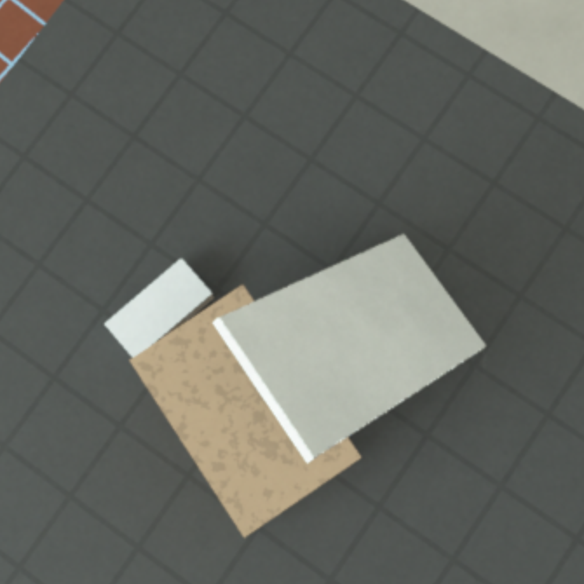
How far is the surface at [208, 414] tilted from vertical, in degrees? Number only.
90
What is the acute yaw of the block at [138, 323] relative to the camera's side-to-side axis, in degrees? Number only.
41
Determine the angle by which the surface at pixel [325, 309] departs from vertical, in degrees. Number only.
45
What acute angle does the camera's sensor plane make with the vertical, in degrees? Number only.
80
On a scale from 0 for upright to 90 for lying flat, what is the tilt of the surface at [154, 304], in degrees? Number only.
90
